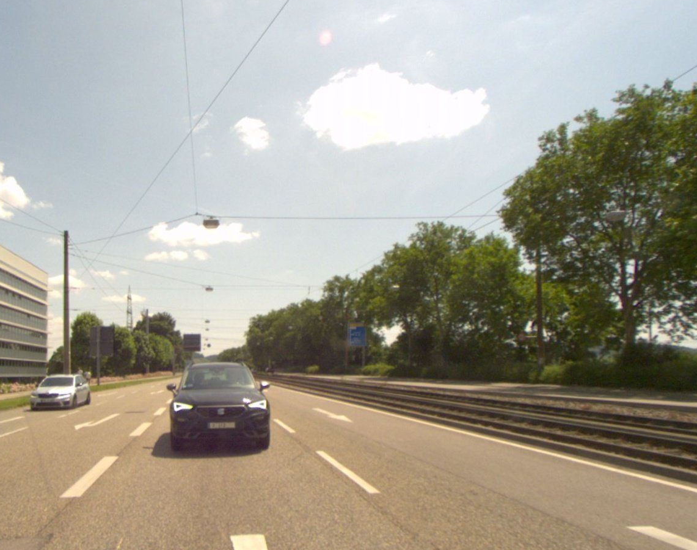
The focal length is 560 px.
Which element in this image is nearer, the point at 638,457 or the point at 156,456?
the point at 156,456

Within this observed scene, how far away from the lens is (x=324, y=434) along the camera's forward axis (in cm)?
1230

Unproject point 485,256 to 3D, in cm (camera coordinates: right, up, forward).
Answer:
(1120, 116, 5539)

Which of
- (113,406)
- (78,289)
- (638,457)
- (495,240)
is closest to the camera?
(638,457)

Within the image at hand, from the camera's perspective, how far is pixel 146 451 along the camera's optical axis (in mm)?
9860

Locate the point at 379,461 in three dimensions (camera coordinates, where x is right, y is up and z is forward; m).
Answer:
(0.45, -3.05, 9.13)

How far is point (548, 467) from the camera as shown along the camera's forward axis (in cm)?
882

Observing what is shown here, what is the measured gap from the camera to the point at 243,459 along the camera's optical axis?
29.8ft

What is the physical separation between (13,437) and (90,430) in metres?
2.05

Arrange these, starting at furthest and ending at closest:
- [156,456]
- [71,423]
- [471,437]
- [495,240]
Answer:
[495,240] → [71,423] → [471,437] → [156,456]

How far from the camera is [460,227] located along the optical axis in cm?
6505

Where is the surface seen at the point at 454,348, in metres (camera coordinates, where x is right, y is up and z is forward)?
(9.89, -7.84, 60.62)

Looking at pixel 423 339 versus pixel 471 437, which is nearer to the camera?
pixel 471 437

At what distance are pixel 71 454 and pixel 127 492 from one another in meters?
3.83

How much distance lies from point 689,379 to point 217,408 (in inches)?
1254

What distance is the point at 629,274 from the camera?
137 ft

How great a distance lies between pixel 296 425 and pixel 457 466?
6.13m

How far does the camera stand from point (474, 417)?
1818 cm

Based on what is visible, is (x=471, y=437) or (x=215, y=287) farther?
(x=215, y=287)

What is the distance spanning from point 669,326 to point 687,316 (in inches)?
49.5

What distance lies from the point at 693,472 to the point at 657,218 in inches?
1271

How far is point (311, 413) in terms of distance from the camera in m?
17.5

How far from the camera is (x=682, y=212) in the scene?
1483 inches
